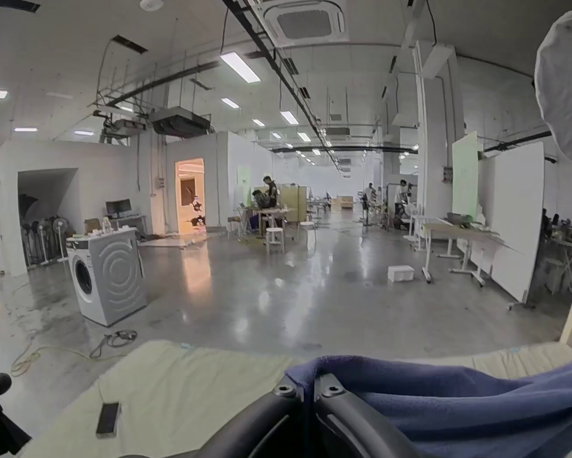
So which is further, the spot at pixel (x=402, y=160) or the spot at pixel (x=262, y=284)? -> spot at pixel (x=402, y=160)
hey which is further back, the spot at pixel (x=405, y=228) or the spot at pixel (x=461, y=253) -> spot at pixel (x=405, y=228)
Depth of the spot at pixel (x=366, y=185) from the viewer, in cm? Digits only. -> 693
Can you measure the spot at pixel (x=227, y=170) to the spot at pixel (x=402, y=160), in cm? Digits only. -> 498
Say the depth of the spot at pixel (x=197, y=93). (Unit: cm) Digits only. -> 643
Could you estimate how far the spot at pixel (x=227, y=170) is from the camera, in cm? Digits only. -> 688
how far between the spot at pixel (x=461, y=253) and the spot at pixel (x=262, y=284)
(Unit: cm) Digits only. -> 383
